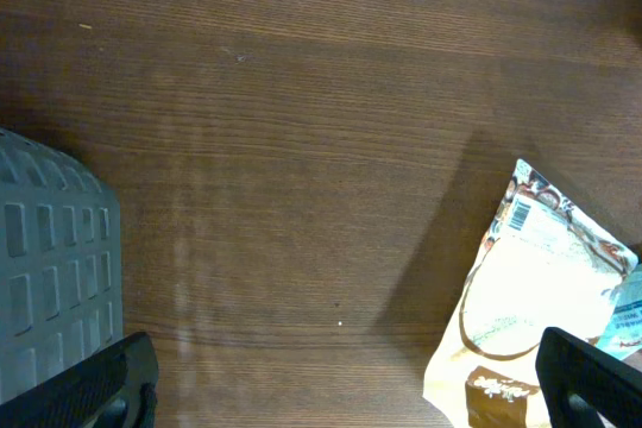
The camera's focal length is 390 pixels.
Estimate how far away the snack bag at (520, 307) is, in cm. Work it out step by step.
Real span ≈ 11.5 cm
Endpoints: (466, 283), (591, 339)
Span in pixels = √((591 - 466)² + (339 - 283)²) = 137 px
Depth = focal length · real span / span in pixels = 390 · 11.5 / 137 = 32.7 cm
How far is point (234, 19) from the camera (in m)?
0.326
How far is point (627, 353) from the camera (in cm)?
32.2
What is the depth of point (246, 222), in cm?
32.9
